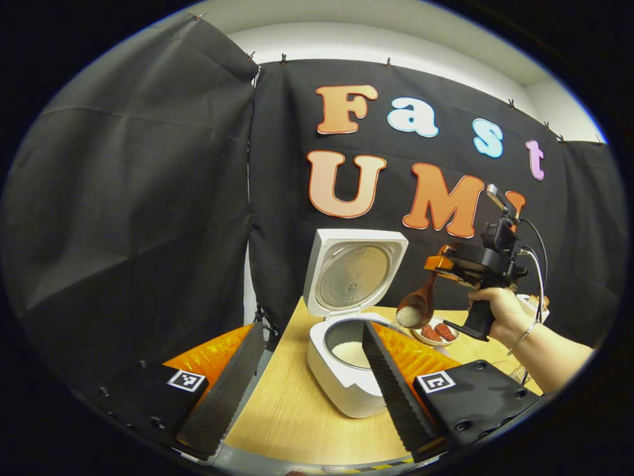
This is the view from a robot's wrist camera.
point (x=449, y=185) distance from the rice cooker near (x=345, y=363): 85.1 cm
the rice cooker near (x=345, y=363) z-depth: 35.0 cm
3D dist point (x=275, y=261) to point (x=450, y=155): 100.5 cm
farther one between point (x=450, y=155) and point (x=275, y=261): Point (x=275, y=261)
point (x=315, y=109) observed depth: 78.3 cm
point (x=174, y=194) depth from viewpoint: 50.3 cm
